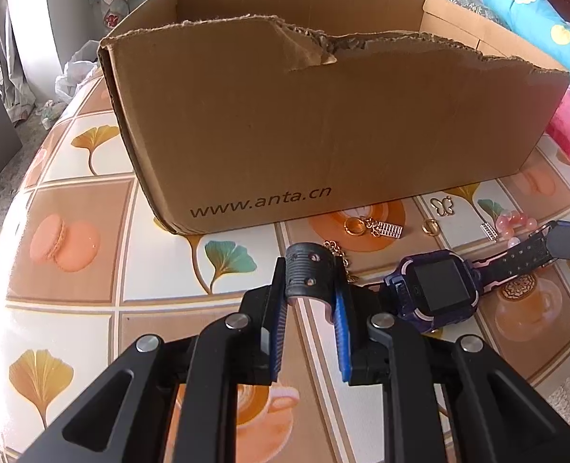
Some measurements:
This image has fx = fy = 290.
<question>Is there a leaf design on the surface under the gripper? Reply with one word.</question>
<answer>Yes</answer>
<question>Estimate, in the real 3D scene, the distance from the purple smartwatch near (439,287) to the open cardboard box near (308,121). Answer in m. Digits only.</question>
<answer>0.105</answer>
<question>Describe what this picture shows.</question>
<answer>A black two-fingered gripper holds the strap of a dark watch over a patterned tile-like surface, with small pieces of jewellery and a cardboard box behind it.</answer>
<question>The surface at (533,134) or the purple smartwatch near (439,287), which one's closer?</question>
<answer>purple smartwatch near (439,287)</answer>
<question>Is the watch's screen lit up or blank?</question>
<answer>The watch's screen is dark and blank.</answer>
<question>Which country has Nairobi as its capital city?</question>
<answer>Kenya</answer>
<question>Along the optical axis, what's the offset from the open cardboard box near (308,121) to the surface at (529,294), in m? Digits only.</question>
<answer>0.025</answer>
